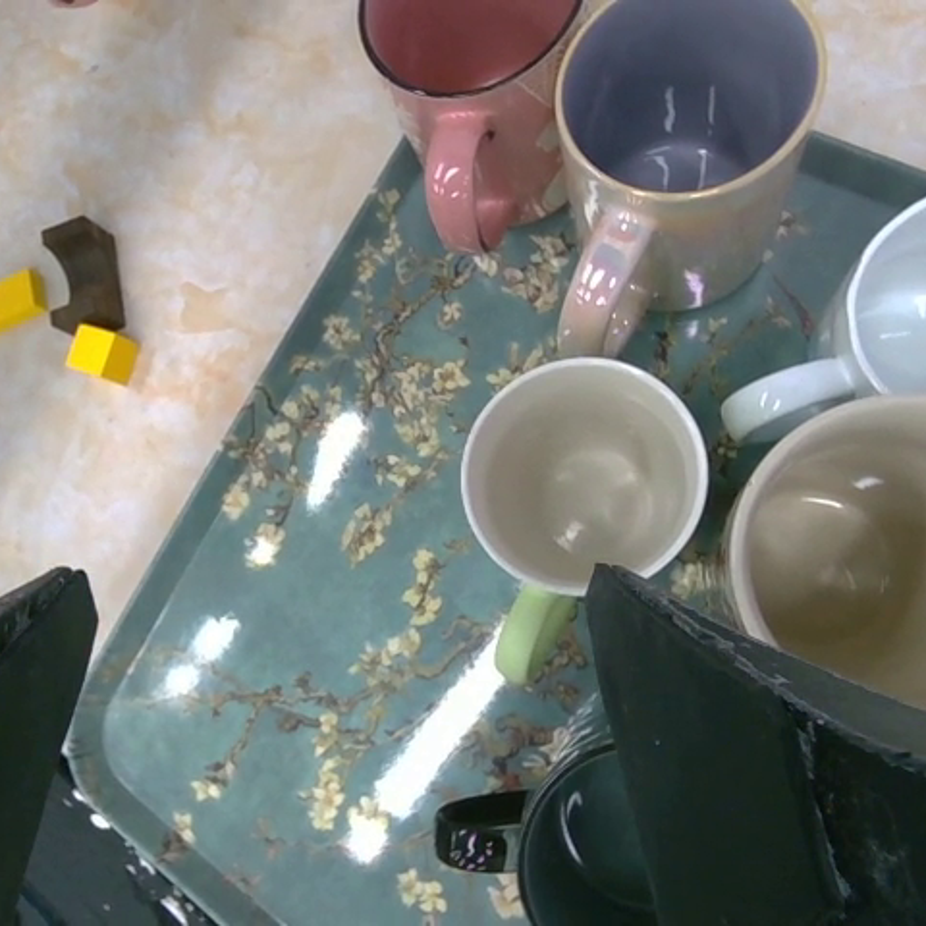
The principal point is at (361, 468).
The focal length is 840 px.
**Tell me the x, y, z offset in m from the gripper's fingertips to the pale green handle, along camera axes x right, y down, z forward.**
0.066, 0.031, 0.142

**Report x, y, z in m for the large cream mug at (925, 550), relative to the camera, with axes x right, y down, z forward.**
0.207, 0.030, 0.304

